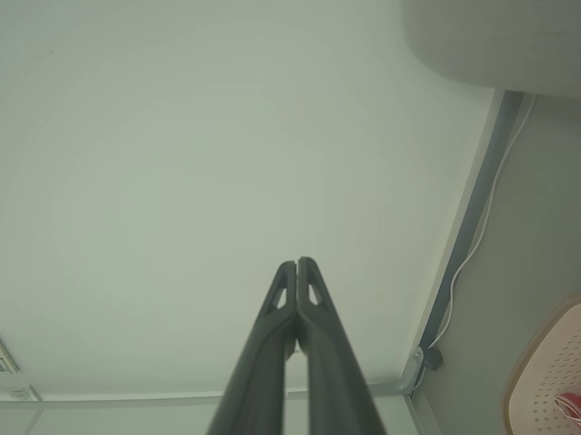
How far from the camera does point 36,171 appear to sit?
2.044 ft

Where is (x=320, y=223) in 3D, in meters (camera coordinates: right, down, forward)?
(0.071, 0.015, 0.729)

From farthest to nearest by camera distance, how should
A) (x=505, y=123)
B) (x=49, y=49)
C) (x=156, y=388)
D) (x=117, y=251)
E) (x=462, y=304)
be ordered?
(x=156, y=388) → (x=462, y=304) → (x=117, y=251) → (x=505, y=123) → (x=49, y=49)

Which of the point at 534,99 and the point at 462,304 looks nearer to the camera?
the point at 534,99

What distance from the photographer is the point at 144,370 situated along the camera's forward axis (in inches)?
35.75

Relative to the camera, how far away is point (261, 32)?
55.1 centimetres

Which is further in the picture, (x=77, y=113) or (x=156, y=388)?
(x=156, y=388)

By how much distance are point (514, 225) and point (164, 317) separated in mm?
906

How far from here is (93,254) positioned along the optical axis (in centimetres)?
71.9

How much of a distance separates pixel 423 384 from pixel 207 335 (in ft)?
2.54

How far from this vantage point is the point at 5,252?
0.70 metres

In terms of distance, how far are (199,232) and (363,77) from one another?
1.609 feet

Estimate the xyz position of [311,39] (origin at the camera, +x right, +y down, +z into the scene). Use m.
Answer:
(0.038, -0.324, 0.562)

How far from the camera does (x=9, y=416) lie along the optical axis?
0.90 m

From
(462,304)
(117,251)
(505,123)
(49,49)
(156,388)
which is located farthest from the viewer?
(156,388)

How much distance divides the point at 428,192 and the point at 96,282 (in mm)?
865

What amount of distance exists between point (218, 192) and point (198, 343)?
49.3 cm

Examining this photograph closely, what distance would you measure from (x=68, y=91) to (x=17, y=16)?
0.13m

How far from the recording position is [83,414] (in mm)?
915

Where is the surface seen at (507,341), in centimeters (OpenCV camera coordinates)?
(48.7, 27.7, 63.0)

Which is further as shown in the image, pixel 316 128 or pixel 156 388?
pixel 156 388

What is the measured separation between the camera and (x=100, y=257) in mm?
723

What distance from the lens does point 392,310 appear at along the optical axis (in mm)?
876
